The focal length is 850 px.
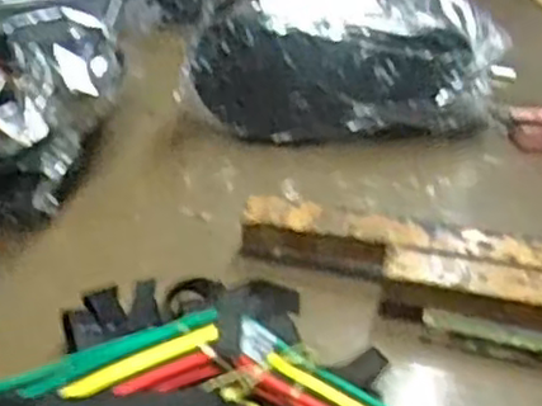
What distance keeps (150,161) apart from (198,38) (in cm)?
13.2

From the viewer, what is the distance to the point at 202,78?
0.795 m

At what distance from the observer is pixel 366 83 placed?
0.796 metres

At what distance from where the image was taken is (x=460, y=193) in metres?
0.830

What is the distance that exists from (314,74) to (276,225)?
19.7 cm

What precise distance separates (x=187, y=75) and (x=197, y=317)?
328 mm

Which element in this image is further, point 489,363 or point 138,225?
point 138,225

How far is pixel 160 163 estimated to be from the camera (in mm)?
835

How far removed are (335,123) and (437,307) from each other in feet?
0.867

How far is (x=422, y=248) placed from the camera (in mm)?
626

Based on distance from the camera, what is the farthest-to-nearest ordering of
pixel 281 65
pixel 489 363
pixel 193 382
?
pixel 281 65 → pixel 489 363 → pixel 193 382

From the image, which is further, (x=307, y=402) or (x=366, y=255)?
(x=366, y=255)

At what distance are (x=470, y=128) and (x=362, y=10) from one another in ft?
0.519

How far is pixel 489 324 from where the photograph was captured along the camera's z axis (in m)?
0.591

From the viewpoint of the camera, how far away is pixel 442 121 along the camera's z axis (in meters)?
0.822

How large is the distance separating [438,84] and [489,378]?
0.325 meters

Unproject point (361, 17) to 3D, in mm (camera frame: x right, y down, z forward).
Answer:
(83, -172, 804)

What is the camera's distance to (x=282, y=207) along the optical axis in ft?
2.168

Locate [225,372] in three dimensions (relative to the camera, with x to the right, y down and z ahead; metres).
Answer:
(-0.027, 0.101, 0.499)

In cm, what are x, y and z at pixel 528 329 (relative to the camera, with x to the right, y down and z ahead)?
(17.7, 8.7, 58.4)

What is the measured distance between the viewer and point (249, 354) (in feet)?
1.648

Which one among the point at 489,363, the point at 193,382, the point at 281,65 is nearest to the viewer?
the point at 193,382

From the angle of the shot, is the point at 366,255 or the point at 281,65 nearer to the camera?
the point at 366,255
